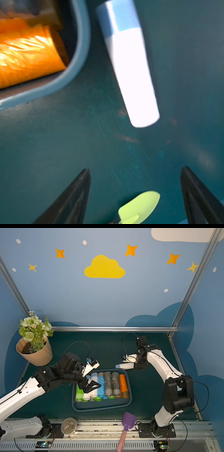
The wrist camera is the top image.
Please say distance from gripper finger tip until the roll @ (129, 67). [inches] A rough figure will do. 5in.
